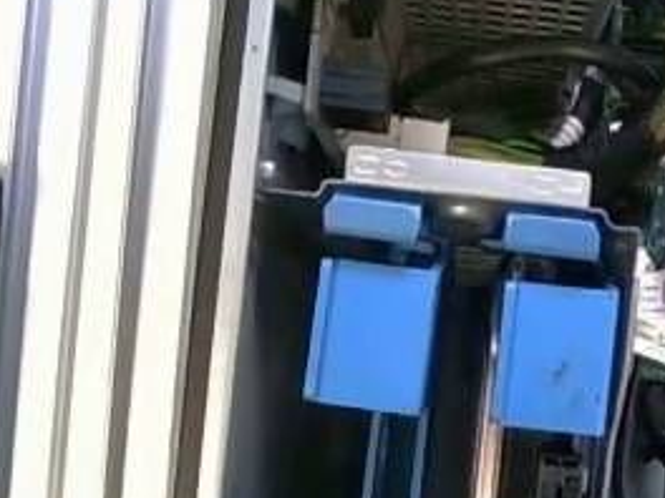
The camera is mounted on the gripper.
<question>How far from the camera would you say pixel (46,174) is? Roughly is fine. Don't use digits.</question>
<answer>Fourteen inches</answer>
<question>How far from the camera would you say the disk at (369,333) is? Roughly is fine. Don't use digits.</question>
<answer>Seven inches</answer>
<question>How far from the camera would you say pixel (142,290) is? Roughly is fine. Don't use digits.</question>
<answer>Fourteen inches</answer>
